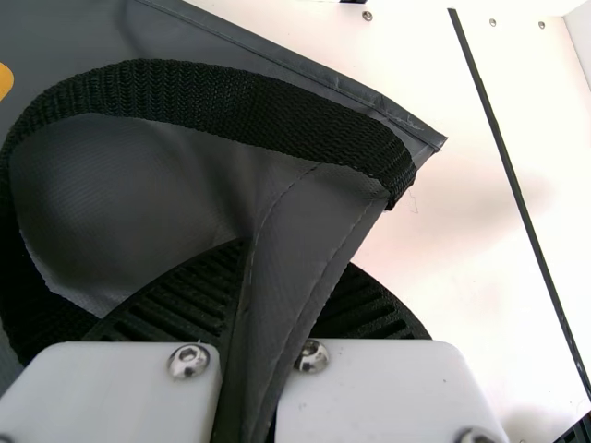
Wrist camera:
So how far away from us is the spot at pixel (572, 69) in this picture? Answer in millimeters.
643mm.
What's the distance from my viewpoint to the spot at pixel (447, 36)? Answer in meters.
0.517m.
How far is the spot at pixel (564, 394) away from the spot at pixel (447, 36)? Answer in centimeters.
51.6cm.
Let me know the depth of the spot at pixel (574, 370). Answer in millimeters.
489mm.
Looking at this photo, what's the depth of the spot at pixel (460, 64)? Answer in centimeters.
51.8cm.
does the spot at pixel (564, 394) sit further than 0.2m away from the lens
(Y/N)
Y.
